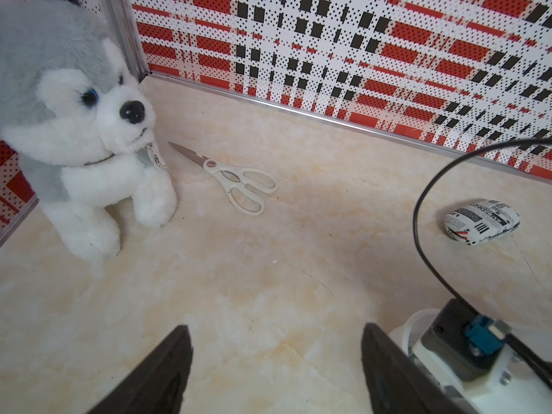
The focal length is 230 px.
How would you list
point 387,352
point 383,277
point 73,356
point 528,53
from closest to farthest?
point 387,352, point 73,356, point 383,277, point 528,53

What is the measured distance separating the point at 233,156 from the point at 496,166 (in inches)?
25.01

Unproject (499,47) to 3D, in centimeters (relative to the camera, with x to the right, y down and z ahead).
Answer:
(40.2, -26.9, 41.5)

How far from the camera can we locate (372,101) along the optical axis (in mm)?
531

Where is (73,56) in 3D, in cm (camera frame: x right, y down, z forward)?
(-13.9, -9.6, 15.8)

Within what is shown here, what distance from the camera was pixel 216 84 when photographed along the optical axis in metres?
0.534

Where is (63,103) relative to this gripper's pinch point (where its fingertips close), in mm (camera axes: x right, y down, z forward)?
(-148, -117, 66)

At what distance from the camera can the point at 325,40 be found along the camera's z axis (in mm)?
442

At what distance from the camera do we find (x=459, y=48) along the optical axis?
426 millimetres

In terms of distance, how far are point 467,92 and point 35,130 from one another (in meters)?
0.679

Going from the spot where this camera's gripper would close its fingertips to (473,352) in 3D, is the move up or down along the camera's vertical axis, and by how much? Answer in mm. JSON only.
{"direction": "down", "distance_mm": 38}

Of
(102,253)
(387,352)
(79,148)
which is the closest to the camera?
(387,352)

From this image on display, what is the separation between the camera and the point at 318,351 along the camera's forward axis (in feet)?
0.907

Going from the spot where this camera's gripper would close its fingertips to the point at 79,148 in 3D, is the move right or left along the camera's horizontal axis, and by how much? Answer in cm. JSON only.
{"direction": "left", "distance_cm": 15.6}

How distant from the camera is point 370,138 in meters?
0.508

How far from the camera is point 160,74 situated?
516mm

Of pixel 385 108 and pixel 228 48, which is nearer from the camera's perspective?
pixel 228 48

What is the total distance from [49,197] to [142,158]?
0.288 ft

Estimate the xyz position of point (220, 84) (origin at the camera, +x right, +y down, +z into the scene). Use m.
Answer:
(-0.128, -0.265, 0.533)

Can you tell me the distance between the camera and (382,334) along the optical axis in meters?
0.086

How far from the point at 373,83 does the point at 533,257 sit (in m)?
0.423

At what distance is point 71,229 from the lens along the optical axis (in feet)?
0.809

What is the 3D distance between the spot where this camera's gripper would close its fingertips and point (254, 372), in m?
0.200

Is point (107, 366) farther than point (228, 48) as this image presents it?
No

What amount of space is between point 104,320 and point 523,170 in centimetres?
90.2

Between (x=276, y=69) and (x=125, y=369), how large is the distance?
0.525 metres

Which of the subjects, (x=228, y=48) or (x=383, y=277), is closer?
(x=383, y=277)
